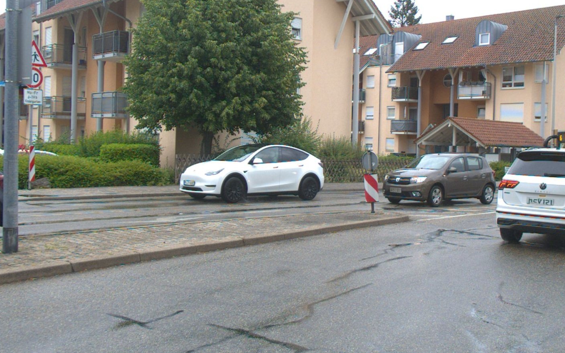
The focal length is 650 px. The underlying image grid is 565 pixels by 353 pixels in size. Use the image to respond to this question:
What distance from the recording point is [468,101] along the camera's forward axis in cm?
5208

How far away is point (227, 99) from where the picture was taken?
23.4 metres

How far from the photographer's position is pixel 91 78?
36.3 meters

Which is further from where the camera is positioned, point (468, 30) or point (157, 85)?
point (468, 30)

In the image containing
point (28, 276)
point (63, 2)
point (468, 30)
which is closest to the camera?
point (28, 276)

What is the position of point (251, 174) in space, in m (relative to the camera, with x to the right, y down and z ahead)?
(-0.87, -0.06, 18.15)

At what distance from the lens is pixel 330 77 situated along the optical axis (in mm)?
35270

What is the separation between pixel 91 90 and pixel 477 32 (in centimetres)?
3228

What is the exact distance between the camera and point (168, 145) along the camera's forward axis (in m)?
28.7

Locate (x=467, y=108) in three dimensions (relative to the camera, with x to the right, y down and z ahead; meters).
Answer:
(15.53, -5.44, 53.55)

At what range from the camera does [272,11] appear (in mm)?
25957

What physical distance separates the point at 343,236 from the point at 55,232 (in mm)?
4635

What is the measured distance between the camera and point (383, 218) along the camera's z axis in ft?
44.2

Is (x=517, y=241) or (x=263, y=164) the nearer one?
(x=517, y=241)

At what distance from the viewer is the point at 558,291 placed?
737 cm

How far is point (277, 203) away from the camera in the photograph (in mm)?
18247

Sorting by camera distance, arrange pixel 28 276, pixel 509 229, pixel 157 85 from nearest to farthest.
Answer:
pixel 28 276, pixel 509 229, pixel 157 85

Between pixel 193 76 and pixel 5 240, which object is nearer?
pixel 5 240

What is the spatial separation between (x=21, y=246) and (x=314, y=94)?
27.1 m

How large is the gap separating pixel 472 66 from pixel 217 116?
32.5 meters

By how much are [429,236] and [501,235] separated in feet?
4.52

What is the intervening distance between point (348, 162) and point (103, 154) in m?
10.5

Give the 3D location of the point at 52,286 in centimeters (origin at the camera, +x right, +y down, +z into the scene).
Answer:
(-238, 108, 681)
